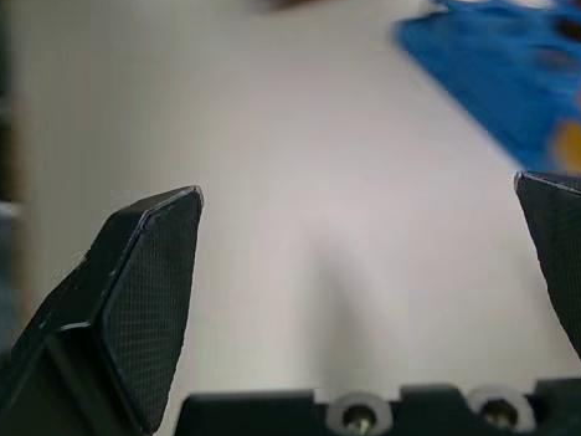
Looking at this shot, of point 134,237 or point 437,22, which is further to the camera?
point 437,22

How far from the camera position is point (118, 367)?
0.216ft

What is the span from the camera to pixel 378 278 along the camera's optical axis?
196 mm

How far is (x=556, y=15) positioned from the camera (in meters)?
0.250

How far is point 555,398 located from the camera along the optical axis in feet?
0.163

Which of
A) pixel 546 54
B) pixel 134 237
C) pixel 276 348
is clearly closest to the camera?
pixel 134 237

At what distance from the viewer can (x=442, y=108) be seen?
10.19 inches

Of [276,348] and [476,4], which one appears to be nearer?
[276,348]

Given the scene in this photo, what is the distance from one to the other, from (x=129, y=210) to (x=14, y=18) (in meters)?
0.264

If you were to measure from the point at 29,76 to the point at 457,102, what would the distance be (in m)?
0.225

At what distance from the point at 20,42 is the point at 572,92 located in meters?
0.283

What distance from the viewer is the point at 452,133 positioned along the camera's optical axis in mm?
248

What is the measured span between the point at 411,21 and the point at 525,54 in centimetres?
9.6

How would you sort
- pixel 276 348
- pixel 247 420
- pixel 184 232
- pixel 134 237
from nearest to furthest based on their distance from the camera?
pixel 247 420 < pixel 134 237 < pixel 184 232 < pixel 276 348

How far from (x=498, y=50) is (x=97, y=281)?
0.711 feet

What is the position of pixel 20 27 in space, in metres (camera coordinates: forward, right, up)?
(0.277, -0.152, 0.107)

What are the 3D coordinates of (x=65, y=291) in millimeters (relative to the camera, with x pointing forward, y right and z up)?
(66, -29, -10)

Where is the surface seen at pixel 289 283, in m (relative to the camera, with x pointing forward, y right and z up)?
(0.193, 0.000, -0.025)

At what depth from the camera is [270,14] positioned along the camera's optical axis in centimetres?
29.8

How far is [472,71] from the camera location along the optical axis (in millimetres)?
240

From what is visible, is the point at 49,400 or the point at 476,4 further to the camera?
the point at 476,4

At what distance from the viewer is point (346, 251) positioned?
0.203m
